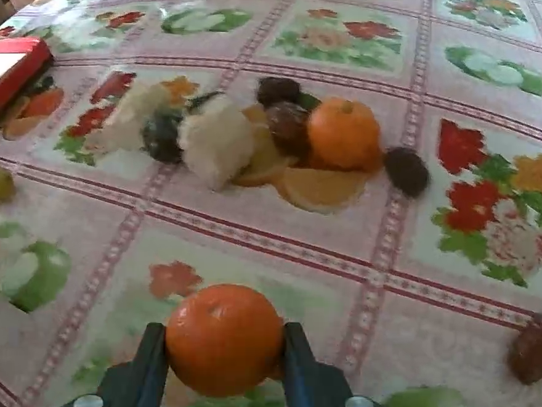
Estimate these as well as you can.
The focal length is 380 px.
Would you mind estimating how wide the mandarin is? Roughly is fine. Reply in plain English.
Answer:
3cm or so.
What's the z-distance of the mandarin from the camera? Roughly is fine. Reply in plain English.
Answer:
The camera is 10cm from the mandarin.
